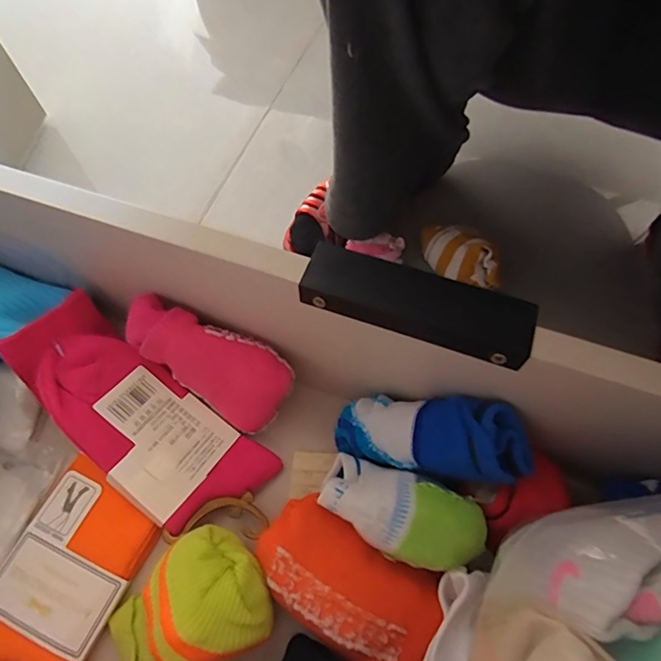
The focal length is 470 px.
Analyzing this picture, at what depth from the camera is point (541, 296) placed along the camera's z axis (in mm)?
601

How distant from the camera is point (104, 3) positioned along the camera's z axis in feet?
2.871

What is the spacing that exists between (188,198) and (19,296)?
300 mm

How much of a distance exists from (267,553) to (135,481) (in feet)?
0.334

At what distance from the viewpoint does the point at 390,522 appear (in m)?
0.271

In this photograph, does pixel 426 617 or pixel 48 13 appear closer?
pixel 426 617

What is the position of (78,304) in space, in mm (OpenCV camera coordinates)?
(-184, -19, 344)

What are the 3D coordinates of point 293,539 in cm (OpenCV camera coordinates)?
(-2.3, 12.7, 28.7)

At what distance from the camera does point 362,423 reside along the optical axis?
317 millimetres

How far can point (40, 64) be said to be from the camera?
0.708 meters

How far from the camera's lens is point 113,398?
33.1 cm

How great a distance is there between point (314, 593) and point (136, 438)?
0.156 metres

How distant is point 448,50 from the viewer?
0.293 metres

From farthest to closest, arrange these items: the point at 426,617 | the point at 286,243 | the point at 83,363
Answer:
1. the point at 286,243
2. the point at 83,363
3. the point at 426,617

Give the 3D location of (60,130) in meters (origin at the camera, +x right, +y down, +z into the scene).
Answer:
(-0.385, -0.285, 0.674)

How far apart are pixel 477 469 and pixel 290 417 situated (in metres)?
0.152

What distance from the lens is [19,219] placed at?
312mm

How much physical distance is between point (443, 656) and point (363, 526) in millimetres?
74

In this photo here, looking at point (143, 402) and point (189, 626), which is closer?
point (189, 626)

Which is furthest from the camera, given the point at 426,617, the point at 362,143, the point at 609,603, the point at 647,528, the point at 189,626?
the point at 362,143

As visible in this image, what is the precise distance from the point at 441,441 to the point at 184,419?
0.603 feet

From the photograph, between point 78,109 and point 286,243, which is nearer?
point 286,243

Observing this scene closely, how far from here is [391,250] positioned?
1.786 feet
